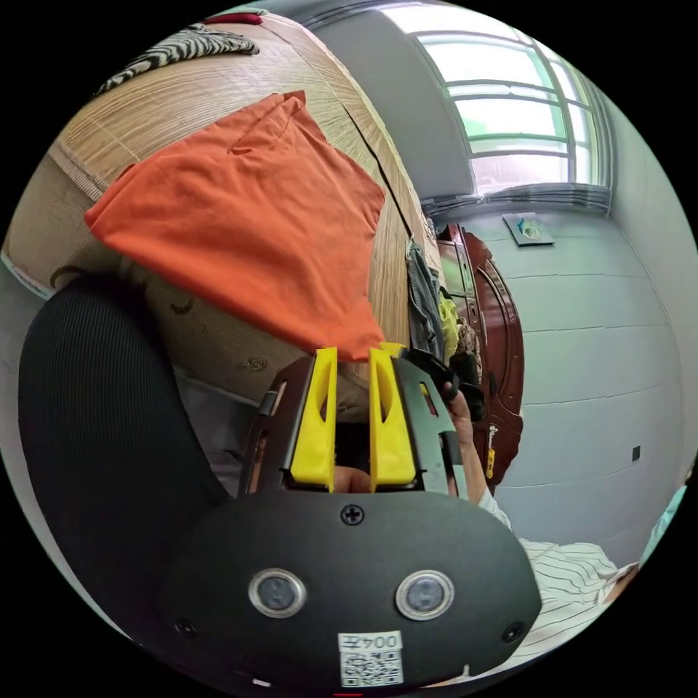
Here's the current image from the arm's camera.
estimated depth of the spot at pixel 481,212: 184 centimeters
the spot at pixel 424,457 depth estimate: 7 centimeters
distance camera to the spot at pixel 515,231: 159 centimeters
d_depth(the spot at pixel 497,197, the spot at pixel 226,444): 96 centimeters
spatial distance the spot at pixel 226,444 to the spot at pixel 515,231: 300 centimeters
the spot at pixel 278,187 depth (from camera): 16 centimeters
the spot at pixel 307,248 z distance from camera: 19 centimeters
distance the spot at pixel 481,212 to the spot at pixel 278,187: 283 centimeters
